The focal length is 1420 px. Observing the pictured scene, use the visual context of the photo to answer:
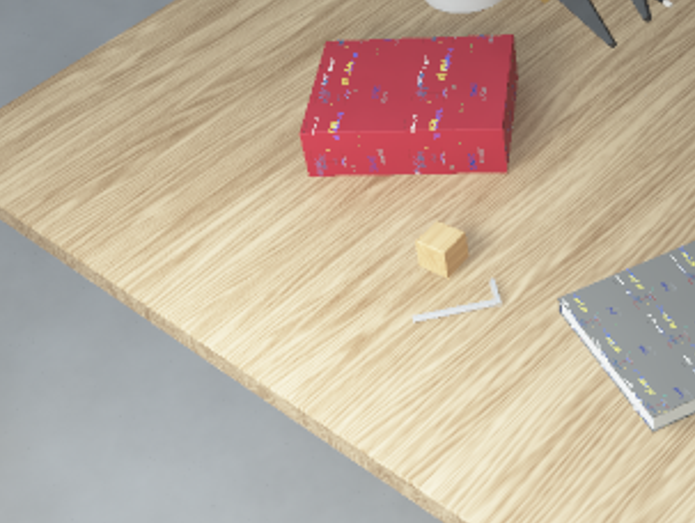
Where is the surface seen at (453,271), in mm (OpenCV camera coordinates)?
(103, 10, 1386)

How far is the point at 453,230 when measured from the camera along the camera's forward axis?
54.37 inches

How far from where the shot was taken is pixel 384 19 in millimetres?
1734

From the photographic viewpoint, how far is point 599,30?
1441 mm

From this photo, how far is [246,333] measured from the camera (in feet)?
4.51

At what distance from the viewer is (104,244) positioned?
4.936 feet

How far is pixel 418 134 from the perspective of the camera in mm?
1468

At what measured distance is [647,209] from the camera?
141.0cm

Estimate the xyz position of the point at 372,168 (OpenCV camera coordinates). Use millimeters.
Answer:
(27, -99, 1511)

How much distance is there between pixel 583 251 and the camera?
138.2cm

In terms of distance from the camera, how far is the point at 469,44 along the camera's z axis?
156.3cm
